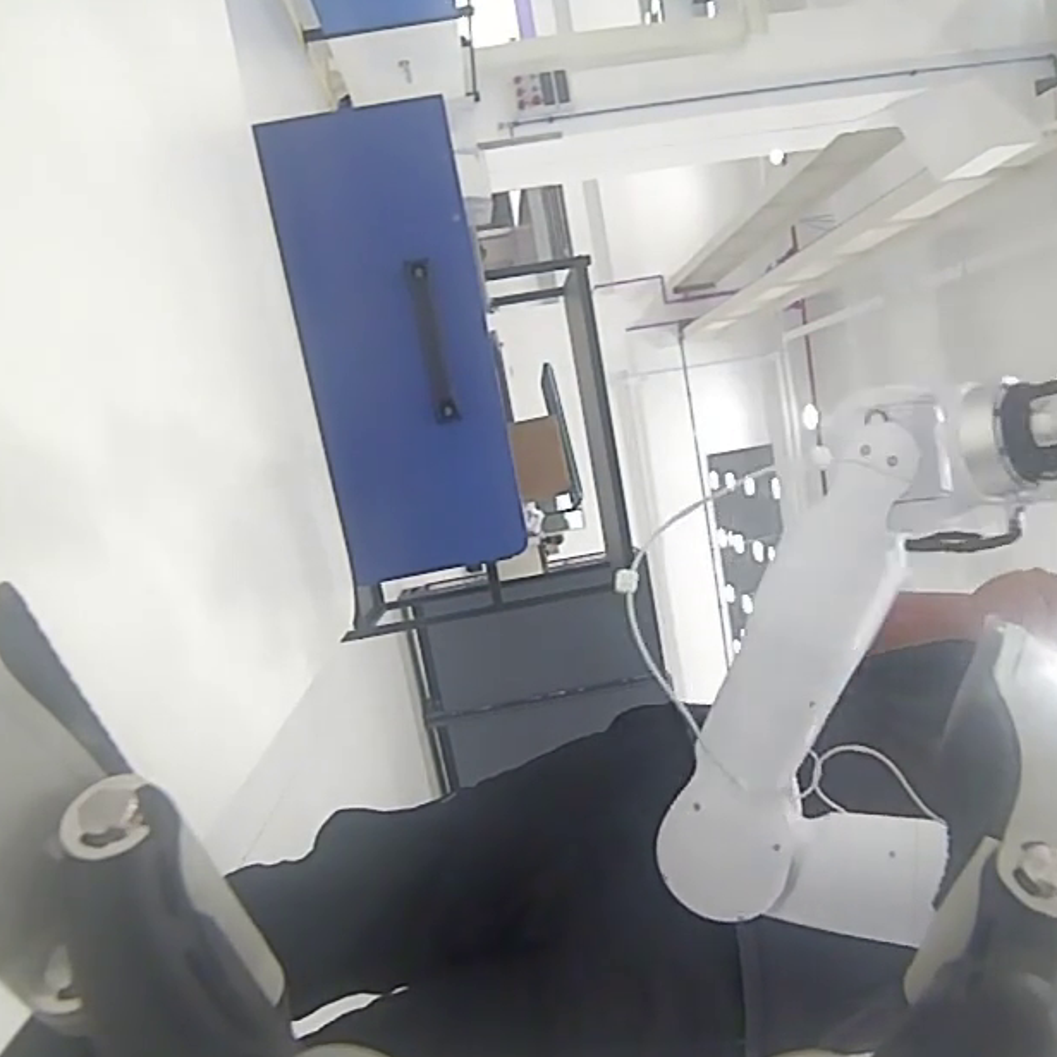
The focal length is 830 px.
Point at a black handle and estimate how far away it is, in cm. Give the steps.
Pixel: (415, 270)
Opposite edges: (414, 261), (449, 422)
Span in the image = √((449 − 414)² + (422 − 261)²) = 165 px
Physical span ≈ 13.7 cm
Depth = focal length × physical span / span in the image = 830 × 13.7 / 165 = 68.9 cm
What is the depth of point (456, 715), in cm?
454.6
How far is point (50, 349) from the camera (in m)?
0.26
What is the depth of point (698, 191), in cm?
715.9
